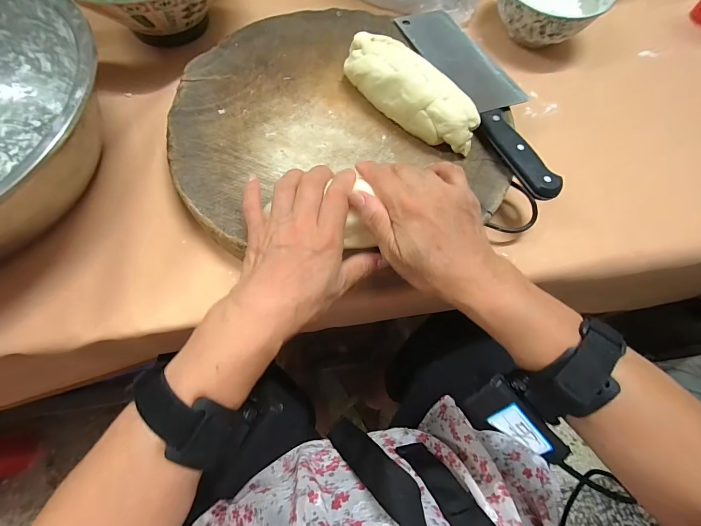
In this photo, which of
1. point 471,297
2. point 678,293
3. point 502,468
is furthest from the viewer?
point 678,293

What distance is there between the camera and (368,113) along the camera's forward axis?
358 millimetres

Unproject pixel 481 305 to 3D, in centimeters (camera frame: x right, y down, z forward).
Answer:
(9.2, 2.9, 23.3)

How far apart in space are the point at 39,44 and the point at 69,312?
30.5 centimetres

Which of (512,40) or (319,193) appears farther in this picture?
(512,40)

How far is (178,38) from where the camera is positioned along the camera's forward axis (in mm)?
457

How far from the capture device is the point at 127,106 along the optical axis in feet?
1.287

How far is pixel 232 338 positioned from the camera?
20.9cm

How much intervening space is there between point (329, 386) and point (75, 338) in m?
0.708

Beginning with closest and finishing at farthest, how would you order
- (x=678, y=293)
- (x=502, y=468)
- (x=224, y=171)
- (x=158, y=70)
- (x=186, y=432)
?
(x=186, y=432), (x=224, y=171), (x=502, y=468), (x=158, y=70), (x=678, y=293)

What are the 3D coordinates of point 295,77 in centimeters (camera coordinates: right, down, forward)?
(-6.1, -20.8, 37.5)

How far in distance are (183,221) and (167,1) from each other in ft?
0.747

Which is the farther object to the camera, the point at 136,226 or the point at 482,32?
the point at 482,32

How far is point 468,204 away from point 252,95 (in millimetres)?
262

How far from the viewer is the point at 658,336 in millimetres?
880

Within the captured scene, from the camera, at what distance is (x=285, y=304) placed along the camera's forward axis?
0.223 meters

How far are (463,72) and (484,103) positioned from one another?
5.3 centimetres

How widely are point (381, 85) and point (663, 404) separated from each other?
0.328m

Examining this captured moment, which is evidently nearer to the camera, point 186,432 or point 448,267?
point 186,432

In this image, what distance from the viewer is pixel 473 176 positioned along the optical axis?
0.331 metres

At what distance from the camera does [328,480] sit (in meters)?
0.314

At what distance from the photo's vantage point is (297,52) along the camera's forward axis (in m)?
0.393

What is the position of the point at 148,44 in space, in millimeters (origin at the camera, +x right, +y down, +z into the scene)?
(-267, -289, 443)
